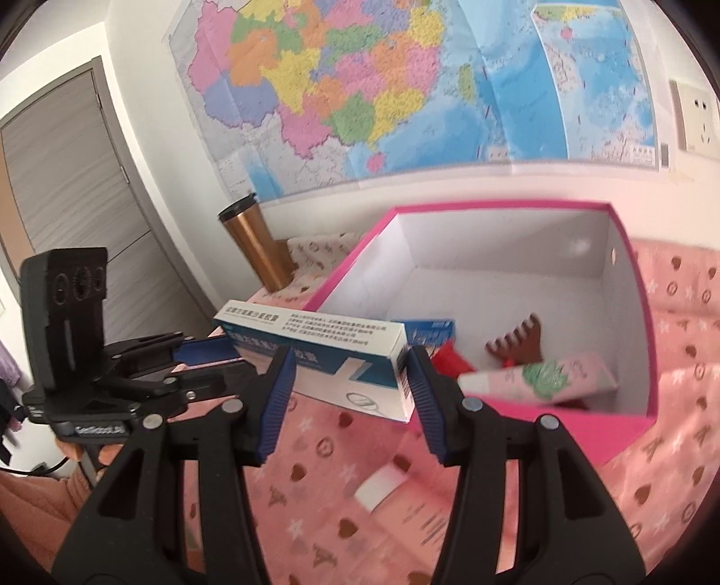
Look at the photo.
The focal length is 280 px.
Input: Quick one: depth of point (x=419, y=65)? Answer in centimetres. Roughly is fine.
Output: 25 cm
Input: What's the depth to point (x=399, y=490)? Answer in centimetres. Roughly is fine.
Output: 16 cm
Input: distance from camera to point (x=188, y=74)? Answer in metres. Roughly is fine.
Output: 0.47 m
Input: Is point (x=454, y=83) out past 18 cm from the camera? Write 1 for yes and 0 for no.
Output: 1
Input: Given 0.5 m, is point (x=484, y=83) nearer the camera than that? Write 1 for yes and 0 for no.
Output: 1
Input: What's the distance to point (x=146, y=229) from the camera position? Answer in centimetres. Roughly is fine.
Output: 109 cm
